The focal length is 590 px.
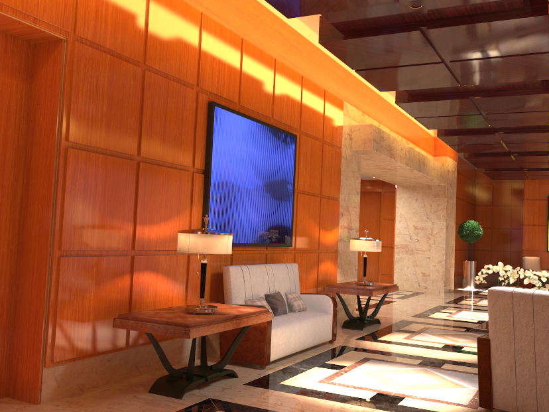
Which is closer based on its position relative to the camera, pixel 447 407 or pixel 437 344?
pixel 447 407

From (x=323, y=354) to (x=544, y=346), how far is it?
2.74 meters

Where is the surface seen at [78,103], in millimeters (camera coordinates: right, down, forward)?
(-1466, -769, 4373)

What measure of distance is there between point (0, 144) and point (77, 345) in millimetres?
1577

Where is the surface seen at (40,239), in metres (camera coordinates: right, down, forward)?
(-1.70, 0.24, 4.26)

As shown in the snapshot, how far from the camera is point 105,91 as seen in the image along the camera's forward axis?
4623 mm

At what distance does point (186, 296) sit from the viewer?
18.6ft

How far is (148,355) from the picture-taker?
523 centimetres

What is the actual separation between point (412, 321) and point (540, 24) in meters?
5.36

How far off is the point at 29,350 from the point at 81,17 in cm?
248

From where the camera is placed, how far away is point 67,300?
432 cm

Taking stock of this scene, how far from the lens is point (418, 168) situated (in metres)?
12.4

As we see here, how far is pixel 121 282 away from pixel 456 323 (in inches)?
248

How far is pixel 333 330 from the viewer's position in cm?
702

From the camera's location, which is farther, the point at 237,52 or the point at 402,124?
the point at 402,124

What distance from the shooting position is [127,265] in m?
4.89

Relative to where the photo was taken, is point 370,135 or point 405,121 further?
point 405,121

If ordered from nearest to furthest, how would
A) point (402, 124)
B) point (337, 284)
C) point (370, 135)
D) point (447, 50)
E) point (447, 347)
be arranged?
point (447, 50), point (447, 347), point (337, 284), point (370, 135), point (402, 124)

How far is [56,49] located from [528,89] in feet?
20.1

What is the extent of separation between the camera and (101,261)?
462 cm

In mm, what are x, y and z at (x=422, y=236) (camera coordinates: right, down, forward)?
(3822, 789, 15267)

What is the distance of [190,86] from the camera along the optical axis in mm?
5670

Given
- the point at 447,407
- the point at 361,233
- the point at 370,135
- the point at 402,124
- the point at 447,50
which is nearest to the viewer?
the point at 447,407
